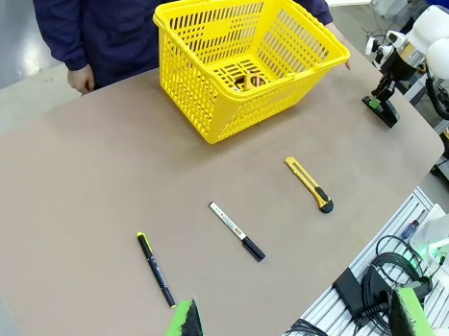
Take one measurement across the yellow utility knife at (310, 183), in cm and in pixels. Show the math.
Real size: about 14.5 cm
Endpoints: (290, 156), (330, 211)
Apparent size = sqrt((330 - 290)^2 + (211 - 156)^2) = 68 px
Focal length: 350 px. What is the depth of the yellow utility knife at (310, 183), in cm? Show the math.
Distance from the camera = focal length * real size / apparent size = 350 * 14.5 / 68 = 74.6 cm
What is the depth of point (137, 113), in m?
0.65
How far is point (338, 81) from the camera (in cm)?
96.8
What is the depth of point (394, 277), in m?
0.90
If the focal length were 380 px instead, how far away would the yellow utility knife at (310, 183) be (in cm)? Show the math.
Distance from the camera = focal length * real size / apparent size = 380 * 14.5 / 68 = 81.0 cm
